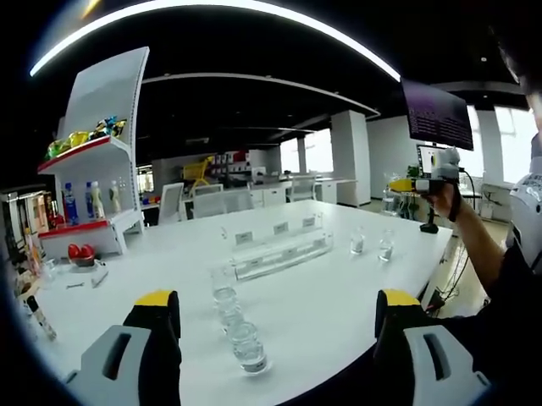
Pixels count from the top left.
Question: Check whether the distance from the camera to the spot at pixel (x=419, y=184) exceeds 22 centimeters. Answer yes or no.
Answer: Yes.

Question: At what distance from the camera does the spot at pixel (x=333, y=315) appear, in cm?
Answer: About 29.4 centimeters.

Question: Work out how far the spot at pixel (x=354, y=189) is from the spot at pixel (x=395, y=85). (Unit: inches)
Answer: About 110.8 inches.

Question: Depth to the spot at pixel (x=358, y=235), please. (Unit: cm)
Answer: About 53.4 centimeters.

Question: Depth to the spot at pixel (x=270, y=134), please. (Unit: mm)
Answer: About 5764 millimeters.

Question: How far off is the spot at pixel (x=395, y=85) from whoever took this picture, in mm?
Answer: About 2521 millimeters.

